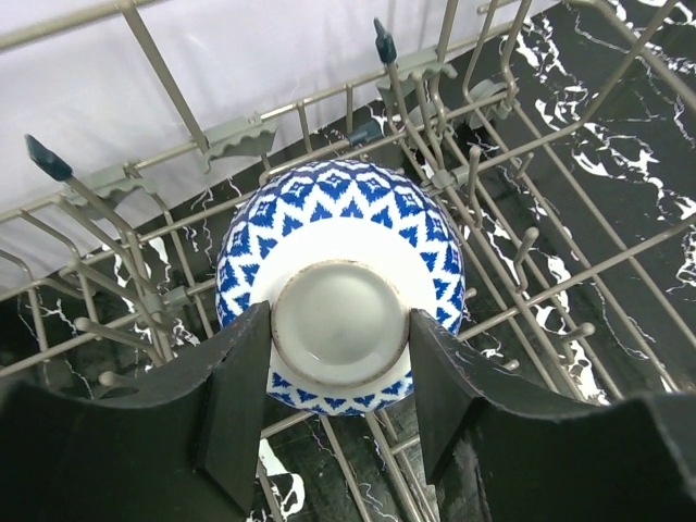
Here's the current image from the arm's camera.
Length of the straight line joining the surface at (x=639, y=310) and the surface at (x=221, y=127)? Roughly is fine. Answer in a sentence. I'd say 279 millimetres.
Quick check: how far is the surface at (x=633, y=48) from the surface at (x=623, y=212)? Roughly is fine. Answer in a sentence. I get 114 millimetres.
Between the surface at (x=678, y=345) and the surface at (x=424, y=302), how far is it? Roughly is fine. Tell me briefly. Around 210 millimetres, point to point.
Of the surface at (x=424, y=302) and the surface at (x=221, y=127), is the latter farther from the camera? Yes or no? Yes
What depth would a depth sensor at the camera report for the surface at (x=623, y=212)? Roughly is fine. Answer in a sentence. The surface at (x=623, y=212) sits about 293 millimetres away.
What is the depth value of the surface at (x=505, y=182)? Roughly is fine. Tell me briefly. 304 millimetres, roughly.
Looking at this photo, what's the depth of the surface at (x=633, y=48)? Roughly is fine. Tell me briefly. 221 millimetres, roughly.
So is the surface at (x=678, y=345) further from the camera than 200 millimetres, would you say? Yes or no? Yes
